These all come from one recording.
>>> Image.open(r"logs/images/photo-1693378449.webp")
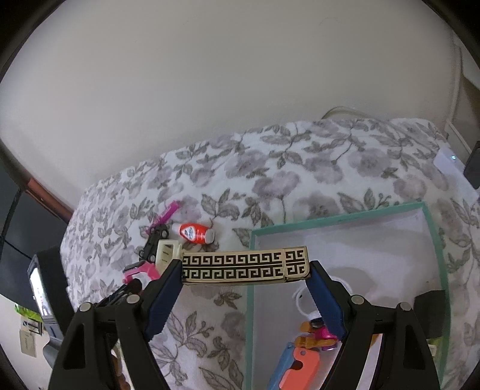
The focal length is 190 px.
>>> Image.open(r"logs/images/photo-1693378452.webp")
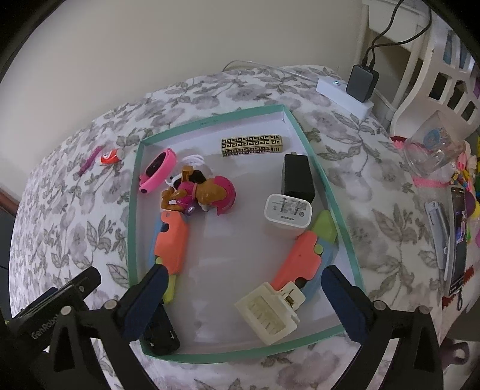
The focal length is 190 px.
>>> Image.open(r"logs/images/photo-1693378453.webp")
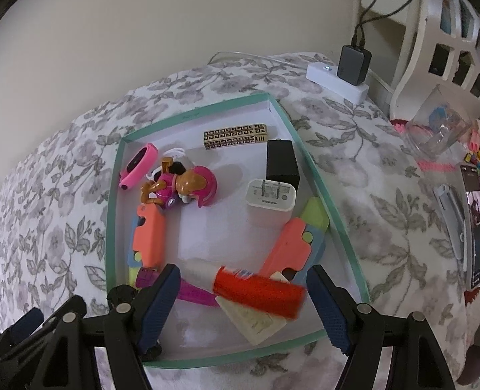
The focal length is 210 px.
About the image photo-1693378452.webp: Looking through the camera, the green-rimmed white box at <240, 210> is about 209 millimetres away.
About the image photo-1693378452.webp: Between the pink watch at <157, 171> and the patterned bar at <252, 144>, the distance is 124 millimetres.
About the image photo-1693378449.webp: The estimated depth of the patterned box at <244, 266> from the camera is 107 millimetres.
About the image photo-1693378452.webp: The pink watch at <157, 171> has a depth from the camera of 205 millimetres.
